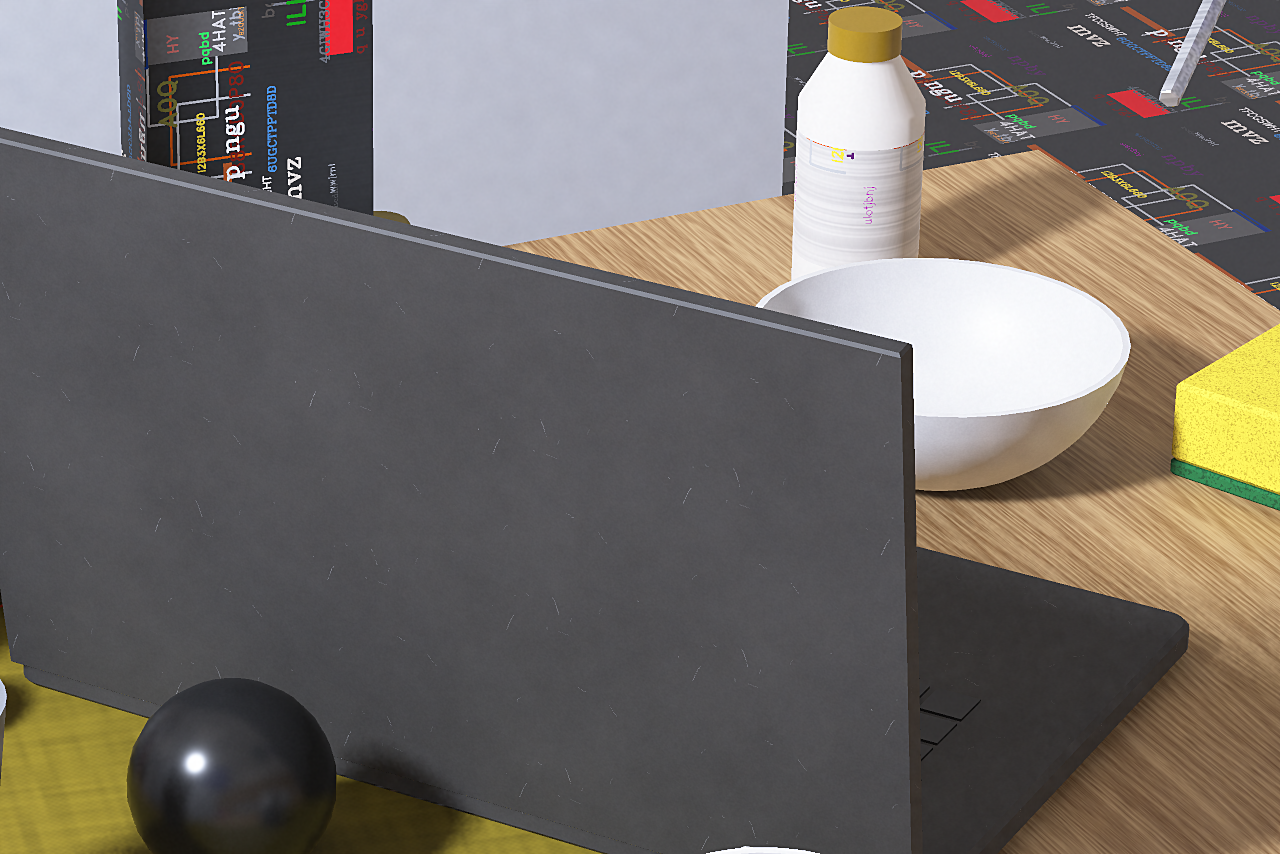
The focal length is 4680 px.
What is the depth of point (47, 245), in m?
1.497
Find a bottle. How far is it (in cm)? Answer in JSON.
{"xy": [858, 148], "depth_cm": 189.2}
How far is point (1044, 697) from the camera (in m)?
1.594
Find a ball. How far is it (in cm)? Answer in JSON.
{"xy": [231, 773], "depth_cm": 145.5}
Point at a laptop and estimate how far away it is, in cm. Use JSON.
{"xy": [514, 528], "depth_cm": 146.0}
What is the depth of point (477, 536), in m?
1.470
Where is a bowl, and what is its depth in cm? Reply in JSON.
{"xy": [977, 357], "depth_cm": 183.5}
